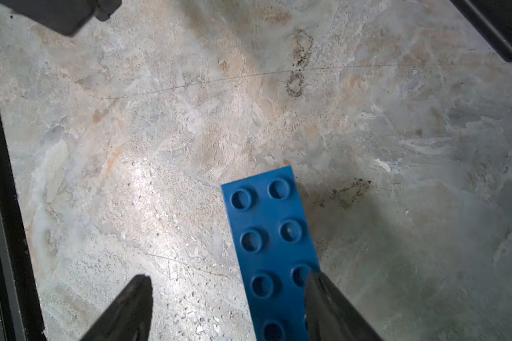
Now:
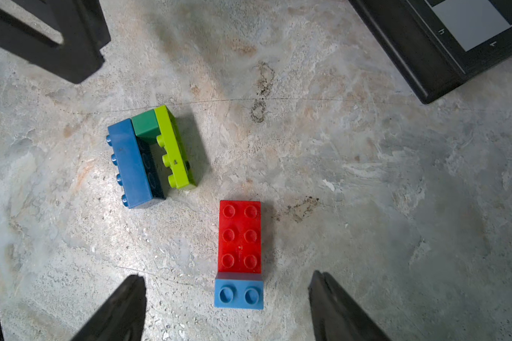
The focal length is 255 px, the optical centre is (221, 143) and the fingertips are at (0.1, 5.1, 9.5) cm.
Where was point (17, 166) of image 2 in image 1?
[51, 153]
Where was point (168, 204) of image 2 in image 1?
[198, 189]
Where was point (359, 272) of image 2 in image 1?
[426, 268]
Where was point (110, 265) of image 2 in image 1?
[141, 253]
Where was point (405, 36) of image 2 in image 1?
out of view
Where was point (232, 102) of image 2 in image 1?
[265, 77]
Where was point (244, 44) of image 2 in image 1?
[277, 11]
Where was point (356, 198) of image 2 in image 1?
[418, 180]
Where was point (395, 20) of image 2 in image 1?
out of view
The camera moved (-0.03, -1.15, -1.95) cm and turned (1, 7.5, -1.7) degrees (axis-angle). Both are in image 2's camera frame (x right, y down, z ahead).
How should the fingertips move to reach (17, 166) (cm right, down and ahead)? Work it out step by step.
In image 1: (51, 153)
Lens distortion: small
Corrected for the turn = (51, 153) rotated by (-1, -7.5, 1.7) degrees = (-3, 153)
Disparity in x = -3 − 17 = -20 px
Pixels from centre = -3 − 221 = -224 px
Depth = (focal length × move right − pixels from centre × move ahead) / disparity = (255 × (-0.03) − (-224) × (-1.95)) / (-20) = (-7.65 − 436.8) / (-20) = -444.45 / (-20) = 22.2 cm
Right of the camera ≈ -17.9 cm
Down from the camera ≈ 1.9 cm
Offset = (right, down, depth) − fingertips = (-17.9, 1.9, 22.2) − (0.1, 5.1, 9.5) = (-18.0, -3.2, 12.7) cm
Between the fingers? no
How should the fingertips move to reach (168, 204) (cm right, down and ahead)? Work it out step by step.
In image 1: (198, 189)
Lens distortion: small, but non-square pixels can throw off triangulation
Depth ≈ 21.2 cm
Right of the camera ≈ -4.5 cm
Down from the camera ≈ 4.8 cm
Offset = (right, down, depth) − fingertips = (-4.5, 4.8, 21.2) − (0.1, 5.1, 9.5) = (-4.6, -0.3, 11.7) cm
Between the fingers? no
